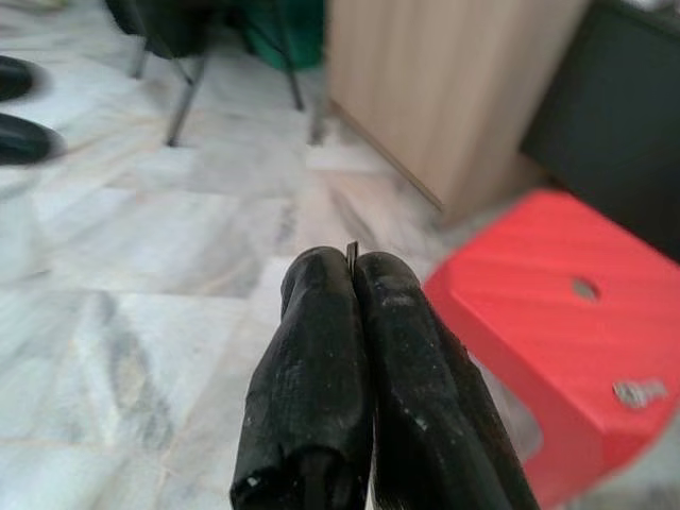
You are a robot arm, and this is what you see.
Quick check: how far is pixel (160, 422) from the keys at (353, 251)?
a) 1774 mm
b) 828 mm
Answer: b)
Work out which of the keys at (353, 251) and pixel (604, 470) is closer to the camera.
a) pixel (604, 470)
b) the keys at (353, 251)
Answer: b)
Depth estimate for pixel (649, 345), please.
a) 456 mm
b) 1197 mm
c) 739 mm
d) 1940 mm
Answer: a)
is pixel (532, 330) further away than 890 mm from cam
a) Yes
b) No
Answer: b)
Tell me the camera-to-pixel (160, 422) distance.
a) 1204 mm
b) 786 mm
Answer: b)
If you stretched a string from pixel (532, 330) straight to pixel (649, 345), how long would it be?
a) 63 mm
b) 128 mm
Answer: b)
